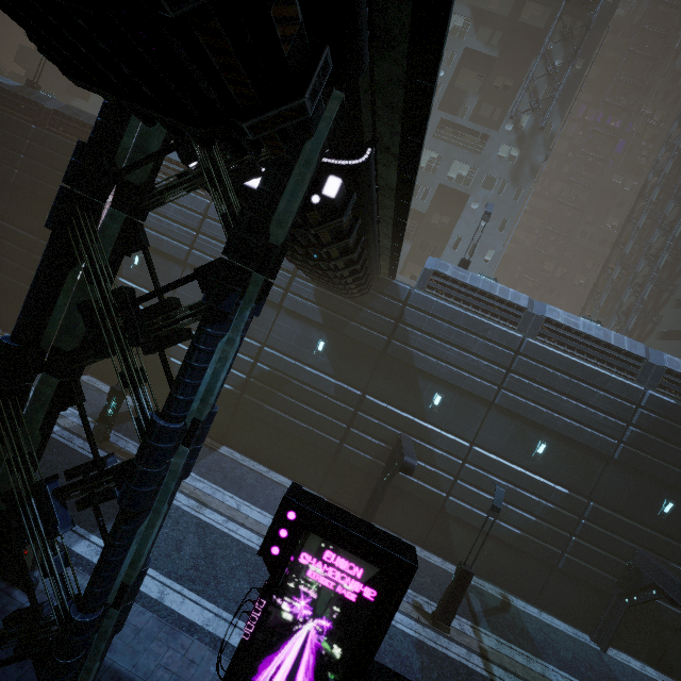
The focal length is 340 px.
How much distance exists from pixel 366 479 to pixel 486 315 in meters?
10.5

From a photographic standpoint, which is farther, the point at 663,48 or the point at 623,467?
the point at 663,48

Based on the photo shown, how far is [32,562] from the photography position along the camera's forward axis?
859 cm

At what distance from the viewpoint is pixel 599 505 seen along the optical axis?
16.4 m

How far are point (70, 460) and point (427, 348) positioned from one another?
51.7ft

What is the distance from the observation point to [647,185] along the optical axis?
38.1m

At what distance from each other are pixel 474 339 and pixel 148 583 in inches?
621

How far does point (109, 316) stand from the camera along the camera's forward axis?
187 inches

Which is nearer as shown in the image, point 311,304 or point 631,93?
point 311,304

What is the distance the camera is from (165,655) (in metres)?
8.05

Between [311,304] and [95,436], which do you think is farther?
[311,304]

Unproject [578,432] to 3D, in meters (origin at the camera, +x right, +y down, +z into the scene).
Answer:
(11.49, 4.45, 16.45)

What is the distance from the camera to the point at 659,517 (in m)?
16.2

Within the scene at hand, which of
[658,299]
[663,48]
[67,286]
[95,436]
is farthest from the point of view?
[663,48]

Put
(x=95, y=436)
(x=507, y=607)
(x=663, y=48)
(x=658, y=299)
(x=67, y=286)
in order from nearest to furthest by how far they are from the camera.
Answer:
(x=67, y=286)
(x=95, y=436)
(x=507, y=607)
(x=658, y=299)
(x=663, y=48)

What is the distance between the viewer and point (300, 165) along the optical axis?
4.78 metres

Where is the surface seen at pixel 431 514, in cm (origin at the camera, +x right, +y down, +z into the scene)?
(468, 895, 1752)

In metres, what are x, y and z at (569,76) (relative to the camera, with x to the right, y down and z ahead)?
(19.99, -23.05, 29.69)

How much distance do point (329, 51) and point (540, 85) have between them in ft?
124

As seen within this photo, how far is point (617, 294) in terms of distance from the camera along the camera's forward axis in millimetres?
36156

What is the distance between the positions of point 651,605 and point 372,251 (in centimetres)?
2116

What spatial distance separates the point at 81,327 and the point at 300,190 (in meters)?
4.30

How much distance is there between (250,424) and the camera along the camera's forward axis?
18.7 m
